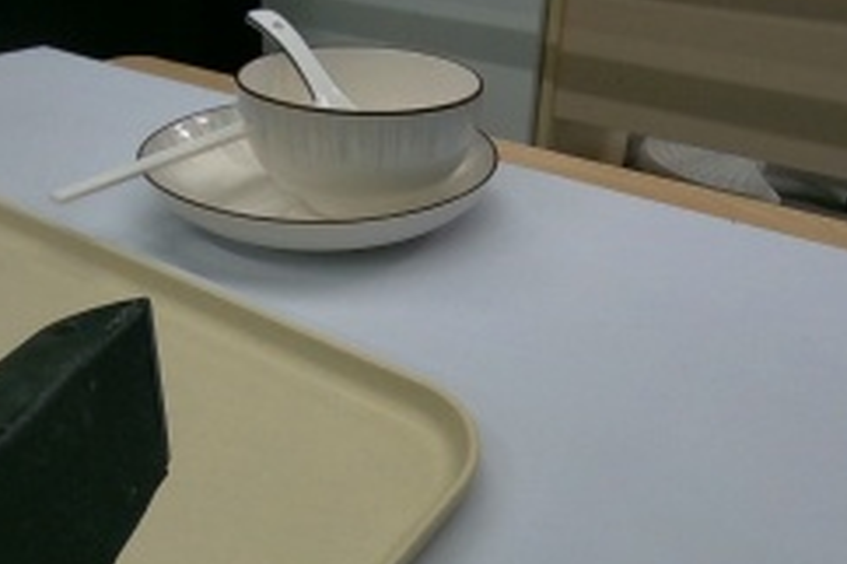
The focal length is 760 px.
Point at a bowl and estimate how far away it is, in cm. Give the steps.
Location: (358, 159)
Opposite edges: (250, 129), (474, 129)
Apparent size = 474 − 250 = 224 px
Physical size ≈ 9.8 cm
Depth = focal length × physical size ÷ apparent size = 760 × 9.8 ÷ 224 = 33.3 cm
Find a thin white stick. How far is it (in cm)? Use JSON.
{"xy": [211, 141], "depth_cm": 38.3}
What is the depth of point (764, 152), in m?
1.344
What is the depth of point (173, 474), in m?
0.222
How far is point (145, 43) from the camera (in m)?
1.572
